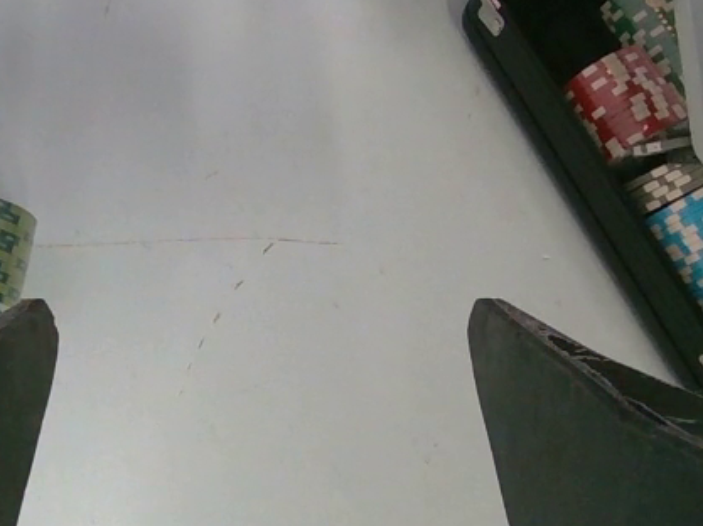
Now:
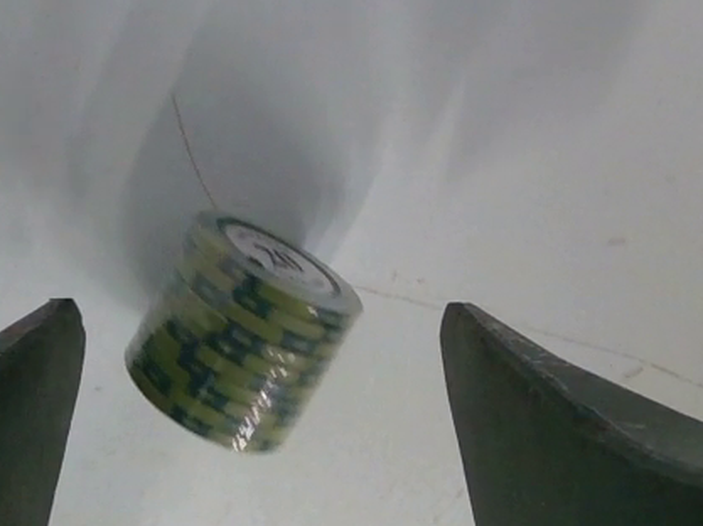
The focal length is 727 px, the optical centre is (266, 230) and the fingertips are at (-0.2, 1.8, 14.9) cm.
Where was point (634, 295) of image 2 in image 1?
[242, 201]
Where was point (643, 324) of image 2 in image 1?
[257, 216]
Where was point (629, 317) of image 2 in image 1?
[246, 214]
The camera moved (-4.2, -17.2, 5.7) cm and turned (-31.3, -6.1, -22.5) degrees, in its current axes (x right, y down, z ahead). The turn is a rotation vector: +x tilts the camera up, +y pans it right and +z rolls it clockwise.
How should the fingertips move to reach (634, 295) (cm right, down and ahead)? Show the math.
Same point in image 1: (242, 201)
Lens distortion: small
Corrected for the turn = (242, 201) rotated by (31.3, 6.1, 22.5) degrees = (428, -233)
Disparity in y = -233 - 295 = -528 px
Pixels from centre = -233 - 230 = -463 px
Depth = (focal length × move down - pixels from centre × move ahead) / disparity = (727 × (-17.2) - (-463) × 5.7) / (-528) = (-12504.4 - (-2639.1)) / (-528) = -9865.3 / (-528) = 18.7 cm
Right of the camera = (x - centre x) × depth / focal length = (634 - 266) × 18.7 / 727 = 9.5 cm
Down from the camera = (y - centre y) × depth / focal length = (295 - 230) × 18.7 / 727 = 1.7 cm
From the fingertips = (right, down, depth) - fingertips = (9.5, 1.7, 18.7) - (-0.2, 1.8, 14.9) = (9.7, -0.1, 3.8) cm
Between the fingers? no
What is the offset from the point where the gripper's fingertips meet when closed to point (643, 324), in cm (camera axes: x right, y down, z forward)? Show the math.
Same point in image 1: (257, 216)
Lens distortion: small
Corrected for the turn = (257, 216) rotated by (31.3, 6.1, 22.5) degrees = (436, -206)
Disparity in y = -206 - 324 = -530 px
Pixels from centre = -206 - 230 = -436 px
Depth = (focal length × move down - pixels from centre × move ahead) / disparity = (727 × (-17.2) - (-436) × 5.7) / (-530) = (-12504.4 - (-2485.2)) / (-530) = -10019.2 / (-530) = 18.9 cm
Right of the camera = (x - centre x) × depth / focal length = (643 - 266) × 18.9 / 727 = 9.8 cm
Down from the camera = (y - centre y) × depth / focal length = (324 - 230) × 18.9 / 727 = 2.4 cm
From the fingertips = (right, down, depth) - fingertips = (9.8, 2.4, 18.9) - (-0.2, 1.8, 14.9) = (10.0, 0.6, 4.0) cm
Between the fingers? no
